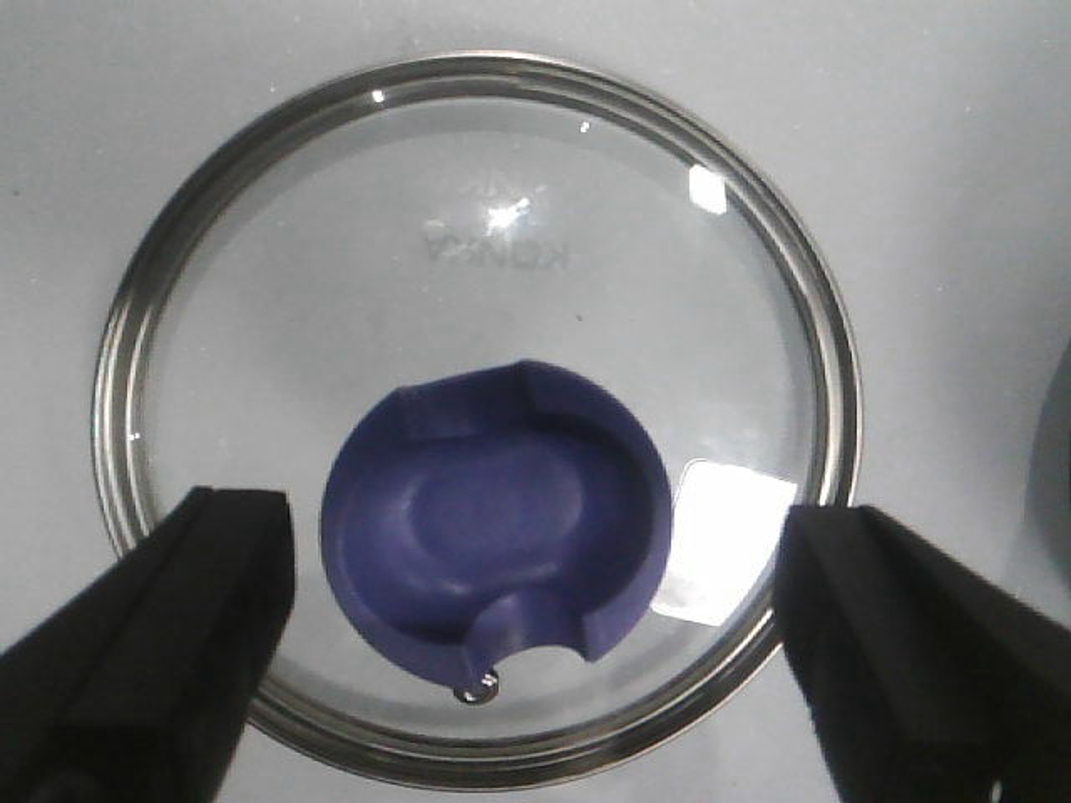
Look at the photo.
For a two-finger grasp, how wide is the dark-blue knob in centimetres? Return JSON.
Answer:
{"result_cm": 6.2}
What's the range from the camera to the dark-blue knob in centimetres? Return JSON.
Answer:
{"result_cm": 15.1}
